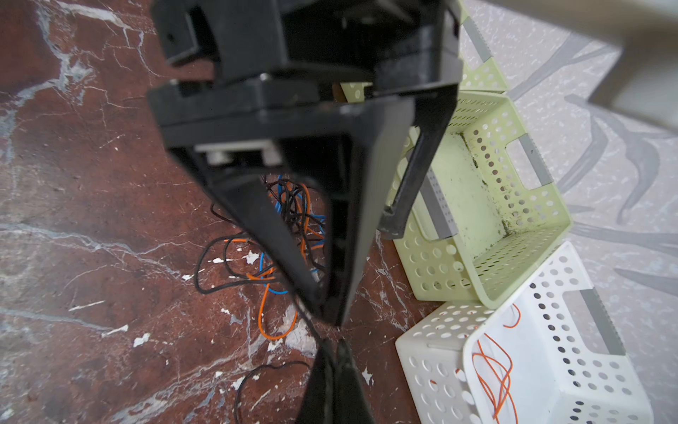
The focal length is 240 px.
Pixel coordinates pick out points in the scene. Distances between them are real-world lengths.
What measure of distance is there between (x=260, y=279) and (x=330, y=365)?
130 mm

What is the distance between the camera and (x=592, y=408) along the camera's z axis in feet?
1.024

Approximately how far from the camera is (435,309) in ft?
0.913

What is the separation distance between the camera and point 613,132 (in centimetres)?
37.3

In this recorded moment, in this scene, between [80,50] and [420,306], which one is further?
[420,306]

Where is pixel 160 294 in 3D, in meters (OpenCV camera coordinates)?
(-0.116, 0.051, 0.160)

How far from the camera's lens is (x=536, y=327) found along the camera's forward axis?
1.173ft

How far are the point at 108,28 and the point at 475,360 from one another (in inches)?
18.71

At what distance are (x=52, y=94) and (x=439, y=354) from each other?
0.333m

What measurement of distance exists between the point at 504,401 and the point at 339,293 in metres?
0.346

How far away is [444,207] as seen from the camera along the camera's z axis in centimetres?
20.5

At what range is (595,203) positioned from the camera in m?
0.391

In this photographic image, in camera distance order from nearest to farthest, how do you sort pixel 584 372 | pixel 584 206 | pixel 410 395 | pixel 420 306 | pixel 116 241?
pixel 116 241, pixel 410 395, pixel 420 306, pixel 584 372, pixel 584 206

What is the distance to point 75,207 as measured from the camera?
0.153 metres

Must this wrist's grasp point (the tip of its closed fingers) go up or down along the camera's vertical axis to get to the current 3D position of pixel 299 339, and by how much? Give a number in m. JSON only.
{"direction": "down", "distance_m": 0.046}

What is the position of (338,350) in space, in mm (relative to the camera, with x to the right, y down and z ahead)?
(3, 45, 84)

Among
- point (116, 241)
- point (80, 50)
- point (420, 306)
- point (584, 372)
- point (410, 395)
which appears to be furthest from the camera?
point (584, 372)

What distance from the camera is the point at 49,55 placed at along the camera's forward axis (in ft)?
0.559

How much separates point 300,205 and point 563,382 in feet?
1.472

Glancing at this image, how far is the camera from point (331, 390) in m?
0.069

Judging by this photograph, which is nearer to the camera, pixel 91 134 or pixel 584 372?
pixel 91 134

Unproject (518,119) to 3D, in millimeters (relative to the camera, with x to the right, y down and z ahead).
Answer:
(296, -139, 375)

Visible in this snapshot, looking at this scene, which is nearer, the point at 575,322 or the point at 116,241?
the point at 116,241

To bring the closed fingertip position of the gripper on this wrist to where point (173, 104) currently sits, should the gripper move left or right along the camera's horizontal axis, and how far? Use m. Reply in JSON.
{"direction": "left", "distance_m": 0.039}

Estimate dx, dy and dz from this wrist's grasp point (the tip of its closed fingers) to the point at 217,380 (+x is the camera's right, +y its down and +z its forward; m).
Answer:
(-0.078, 0.055, 0.067)

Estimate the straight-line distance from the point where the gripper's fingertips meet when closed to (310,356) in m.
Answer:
0.118
